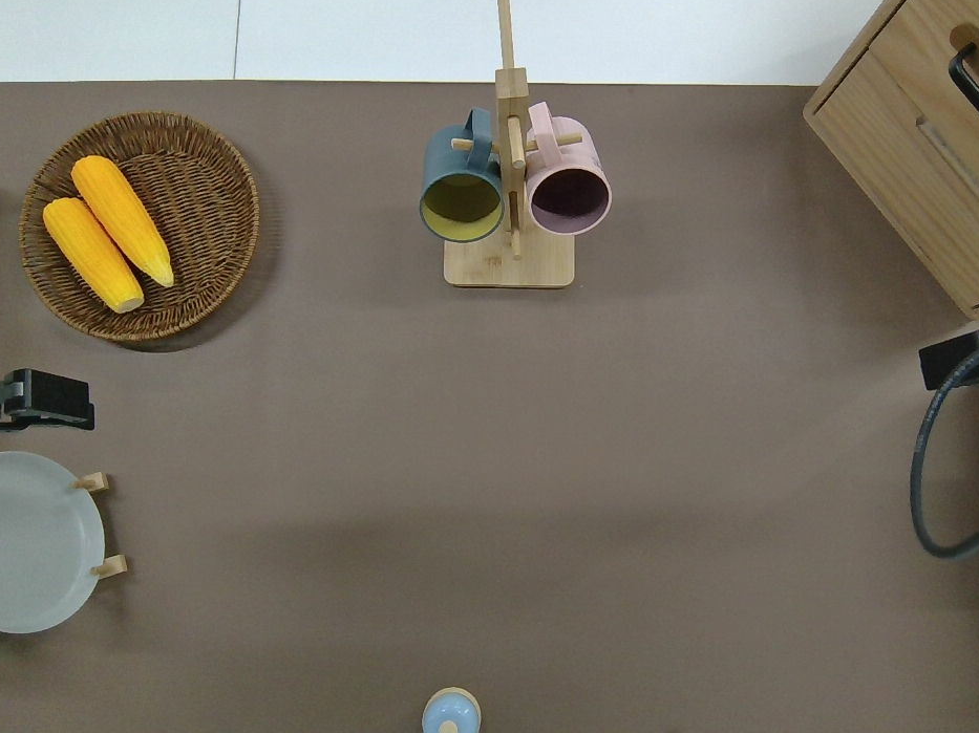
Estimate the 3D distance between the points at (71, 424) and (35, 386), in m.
0.07
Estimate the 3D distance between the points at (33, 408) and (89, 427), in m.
0.09
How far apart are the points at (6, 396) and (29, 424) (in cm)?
4.2
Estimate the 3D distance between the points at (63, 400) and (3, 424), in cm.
4.0
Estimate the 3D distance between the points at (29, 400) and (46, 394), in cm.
1.4
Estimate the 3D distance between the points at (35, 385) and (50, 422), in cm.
5.1
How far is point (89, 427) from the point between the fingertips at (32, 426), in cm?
4.9
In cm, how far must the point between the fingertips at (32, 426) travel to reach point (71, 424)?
5.7
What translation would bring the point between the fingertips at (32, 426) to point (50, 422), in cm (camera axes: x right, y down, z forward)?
4.9, -0.8, -5.1
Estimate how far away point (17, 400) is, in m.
0.47
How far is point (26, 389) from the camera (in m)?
0.47
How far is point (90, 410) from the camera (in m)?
0.56
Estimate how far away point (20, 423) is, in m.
0.50
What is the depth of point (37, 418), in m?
0.51
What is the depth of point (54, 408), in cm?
48.8
